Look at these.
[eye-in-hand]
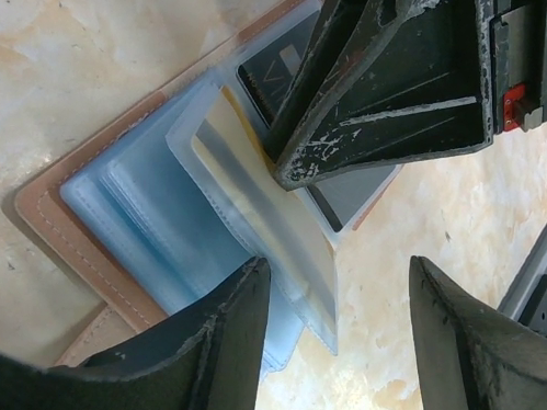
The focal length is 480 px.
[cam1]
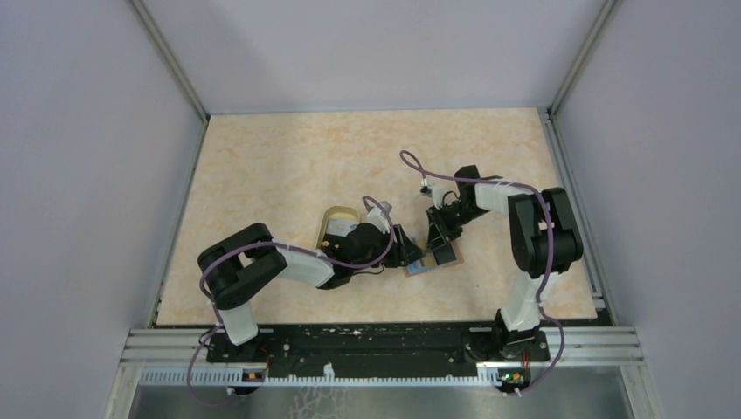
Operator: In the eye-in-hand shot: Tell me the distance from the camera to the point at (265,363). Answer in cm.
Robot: 18.6 cm
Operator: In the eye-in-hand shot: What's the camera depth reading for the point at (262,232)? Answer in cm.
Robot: 16.4 cm
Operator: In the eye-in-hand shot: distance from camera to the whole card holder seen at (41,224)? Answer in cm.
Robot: 14.2 cm
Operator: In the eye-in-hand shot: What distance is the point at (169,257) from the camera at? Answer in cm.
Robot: 15.7 cm
